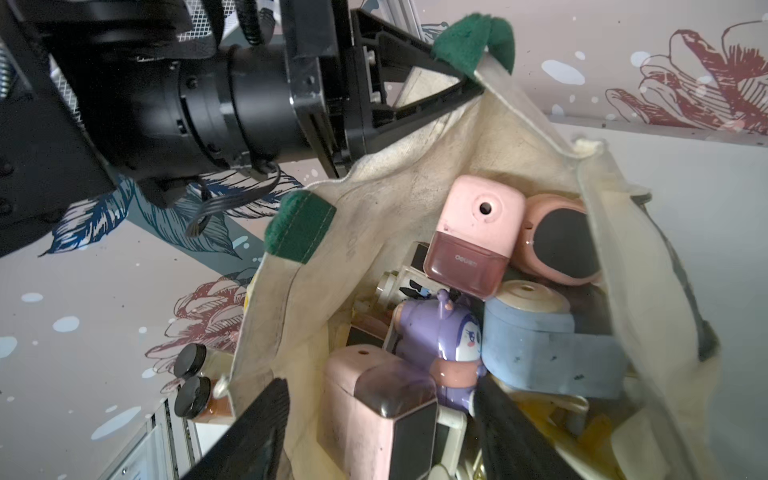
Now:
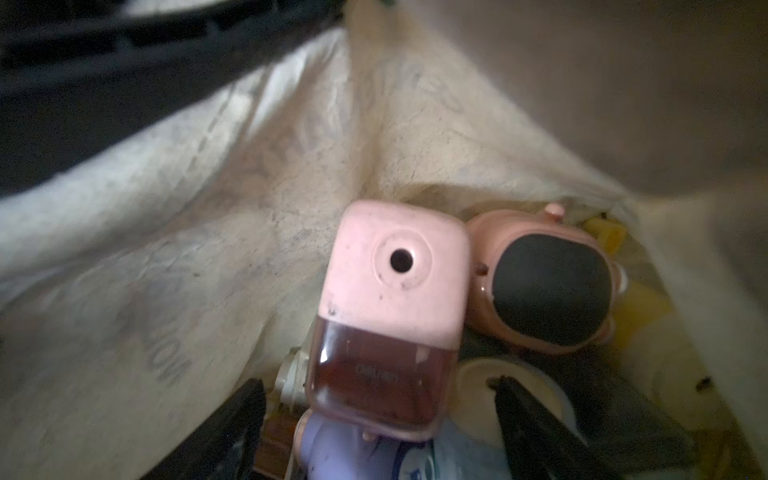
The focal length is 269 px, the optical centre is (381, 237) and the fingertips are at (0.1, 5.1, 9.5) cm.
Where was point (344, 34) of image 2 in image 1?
[481, 97]
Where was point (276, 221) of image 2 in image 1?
[415, 181]
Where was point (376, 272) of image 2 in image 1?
[471, 212]
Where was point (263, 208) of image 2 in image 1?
[414, 172]
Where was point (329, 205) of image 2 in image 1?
[443, 175]
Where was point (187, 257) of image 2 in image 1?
[378, 192]
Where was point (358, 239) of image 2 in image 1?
[463, 194]
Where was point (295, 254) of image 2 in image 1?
[413, 203]
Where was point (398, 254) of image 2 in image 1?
[484, 204]
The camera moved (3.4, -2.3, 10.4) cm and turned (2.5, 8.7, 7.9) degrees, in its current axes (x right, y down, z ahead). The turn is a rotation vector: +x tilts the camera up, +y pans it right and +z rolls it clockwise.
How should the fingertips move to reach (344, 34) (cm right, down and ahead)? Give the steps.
Match in image 1: (481, 97)
Lens distortion: small, but non-square pixels can throw off triangulation
Depth ~ 7.9 cm
Right of the camera ~ -1.1 cm
Down from the camera ~ -5.6 cm
Offset = (right, down, depth) - fingertips = (-1.1, -5.6, 7.9) - (0.1, 5.1, 9.5) = (-1.2, -10.7, -1.6) cm
Between the fingers? no
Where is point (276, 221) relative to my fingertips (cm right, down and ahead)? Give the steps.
Match in image 1: (415, 181)
Lens distortion: small
With the camera's turn undone = (415, 181) rotated by (-2.5, -8.7, -7.9) degrees = (367, 192)
Shift in x = 367 - 276 = 91 px
Pixels from centre = 367 - 381 = -14 px
Depth = (focal length * move right - pixels from centre * move ahead) / shift = (269 * 3.4 - (-14) * 10.4) / 91 = (914.6 - (-145.6)) / 91 = 1060.2 / 91 = 11.7 cm
Right of the camera = (x - centre x) * depth / focal length = (276 - 381) * 11.7 / 269 = -4.6 cm
Down from the camera = (y - centre y) * depth / focal length = (221 - 237) * 11.7 / 269 = -0.7 cm
Offset = (right, down, depth) - fingertips = (-4.6, -0.7, 11.7) - (0.1, 5.1, 9.5) = (-4.7, -5.8, 2.2) cm
Between the fingers? no
